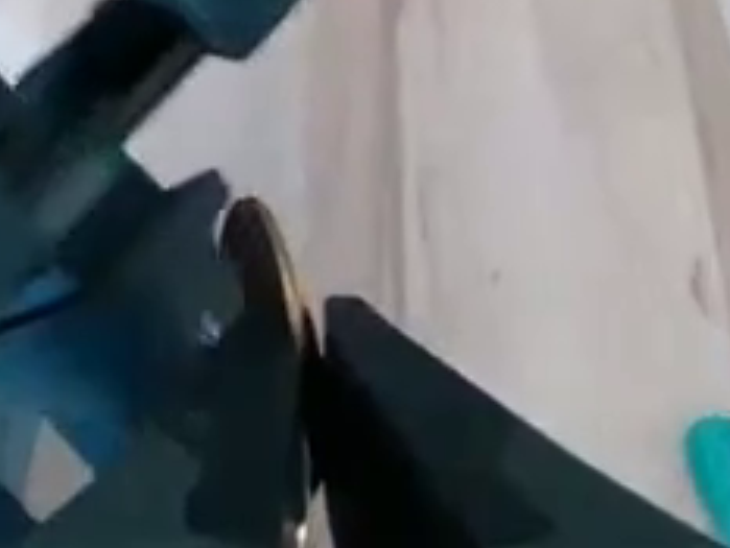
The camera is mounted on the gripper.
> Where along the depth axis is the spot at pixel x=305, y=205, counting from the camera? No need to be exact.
36 centimetres
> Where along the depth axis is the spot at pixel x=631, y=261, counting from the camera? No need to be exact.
32 centimetres
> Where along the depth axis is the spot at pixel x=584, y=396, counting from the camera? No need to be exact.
31 centimetres
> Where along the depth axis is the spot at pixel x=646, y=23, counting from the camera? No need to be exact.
34 centimetres
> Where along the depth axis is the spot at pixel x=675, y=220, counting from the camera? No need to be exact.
32 centimetres
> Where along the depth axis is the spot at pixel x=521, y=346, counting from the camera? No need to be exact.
32 centimetres
